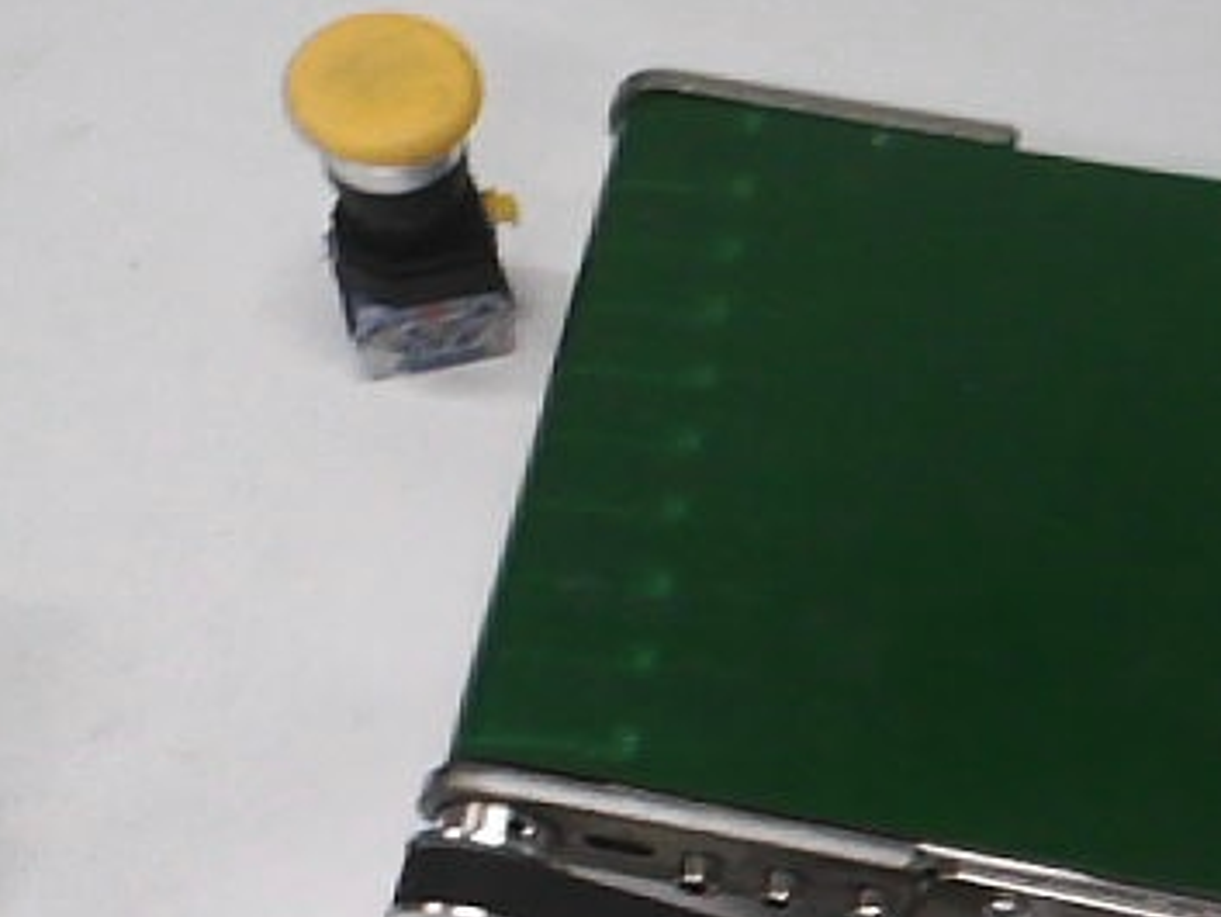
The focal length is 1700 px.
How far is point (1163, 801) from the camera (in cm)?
27.9
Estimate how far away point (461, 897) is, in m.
0.26
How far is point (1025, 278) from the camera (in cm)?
32.4
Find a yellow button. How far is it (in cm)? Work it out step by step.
Location: (382, 88)
Endpoints: (288, 89), (482, 89)
Size in the image = 482 − 288 = 194 px
Actual size ≈ 3.7 cm
Depth = focal length × actual size / size in the image = 1700 × 3.7 / 194 = 32.4 cm
